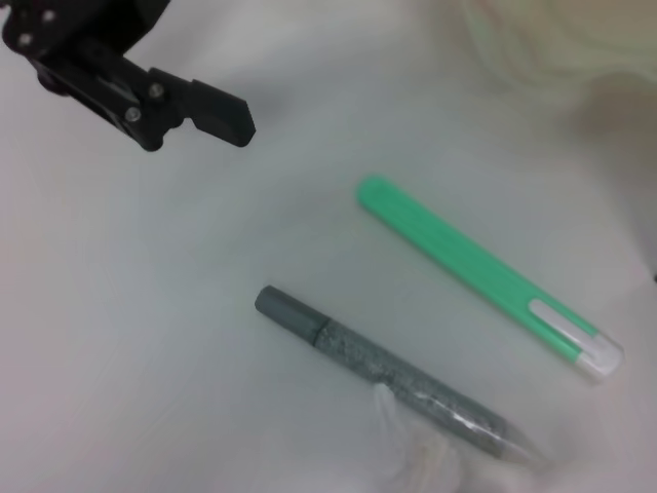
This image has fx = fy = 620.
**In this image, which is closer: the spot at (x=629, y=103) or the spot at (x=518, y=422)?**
the spot at (x=518, y=422)

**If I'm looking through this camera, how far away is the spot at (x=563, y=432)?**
about 23.0 centimetres

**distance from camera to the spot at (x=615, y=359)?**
about 23.5 centimetres

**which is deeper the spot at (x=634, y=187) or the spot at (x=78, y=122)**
the spot at (x=78, y=122)

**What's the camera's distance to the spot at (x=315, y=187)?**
about 29.2 centimetres

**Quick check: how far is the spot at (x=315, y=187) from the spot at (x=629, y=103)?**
about 14.3 centimetres

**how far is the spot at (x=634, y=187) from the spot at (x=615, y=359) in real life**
about 7.3 centimetres

